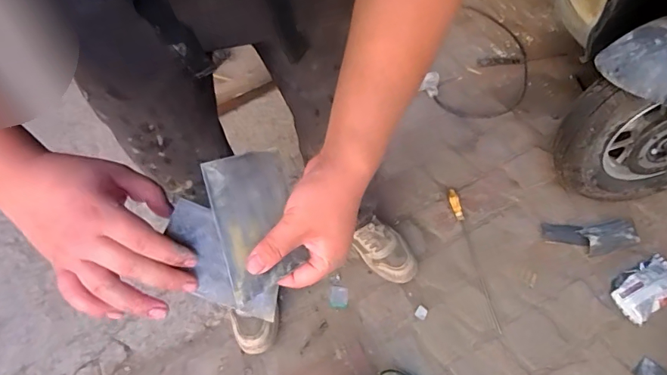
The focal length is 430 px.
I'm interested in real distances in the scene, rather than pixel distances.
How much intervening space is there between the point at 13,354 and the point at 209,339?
43.9cm

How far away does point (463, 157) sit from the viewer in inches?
49.72

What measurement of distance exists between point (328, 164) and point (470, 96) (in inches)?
44.97

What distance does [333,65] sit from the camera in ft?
2.021

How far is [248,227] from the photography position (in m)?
0.397

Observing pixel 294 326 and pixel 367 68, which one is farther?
pixel 294 326

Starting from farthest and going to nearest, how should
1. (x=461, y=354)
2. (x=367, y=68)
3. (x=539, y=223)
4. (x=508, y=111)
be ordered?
(x=508, y=111)
(x=539, y=223)
(x=461, y=354)
(x=367, y=68)

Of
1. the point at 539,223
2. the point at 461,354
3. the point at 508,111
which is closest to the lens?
the point at 461,354

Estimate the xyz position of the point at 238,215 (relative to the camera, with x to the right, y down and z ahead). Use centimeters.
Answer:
(-8.7, 2.5, 39.9)

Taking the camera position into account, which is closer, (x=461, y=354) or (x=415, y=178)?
(x=461, y=354)

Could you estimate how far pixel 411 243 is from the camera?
3.594ft

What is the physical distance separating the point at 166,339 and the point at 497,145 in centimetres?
102.1

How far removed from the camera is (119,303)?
338 mm

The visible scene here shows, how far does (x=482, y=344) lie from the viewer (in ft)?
3.179

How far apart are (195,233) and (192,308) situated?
72.3 cm

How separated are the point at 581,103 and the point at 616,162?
0.669 ft

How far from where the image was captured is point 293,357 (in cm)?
98.8

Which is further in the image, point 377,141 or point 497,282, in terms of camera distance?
point 497,282

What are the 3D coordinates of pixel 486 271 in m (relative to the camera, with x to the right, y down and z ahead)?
(0.374, 0.206, 1.059)

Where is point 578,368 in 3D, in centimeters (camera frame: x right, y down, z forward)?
(52.4, 38.8, 92.9)

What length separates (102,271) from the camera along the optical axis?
0.338 metres

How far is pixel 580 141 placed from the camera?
94.7 cm

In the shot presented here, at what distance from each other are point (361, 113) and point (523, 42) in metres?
1.331
